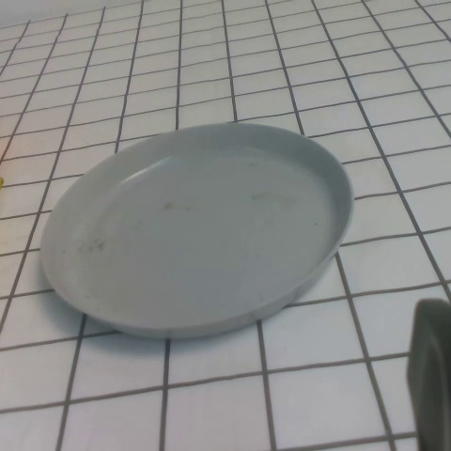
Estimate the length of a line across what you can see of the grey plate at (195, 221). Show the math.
Actual size ~ 18.6 cm
Edge pixels: (41, 262), (352, 200)
Size in pixels = sqrt((352 - 41)**2 + (262 - 200)**2) = 317 px
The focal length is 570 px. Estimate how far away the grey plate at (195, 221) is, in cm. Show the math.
Depth = focal length * actual size / size in pixels = 570 * 18.6 / 317 = 33.4 cm
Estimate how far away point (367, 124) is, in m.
0.424
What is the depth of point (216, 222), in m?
0.361
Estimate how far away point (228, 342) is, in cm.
29.1
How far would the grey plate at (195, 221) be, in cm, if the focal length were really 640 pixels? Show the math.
Depth = focal length * actual size / size in pixels = 640 * 18.6 / 317 = 37.6 cm
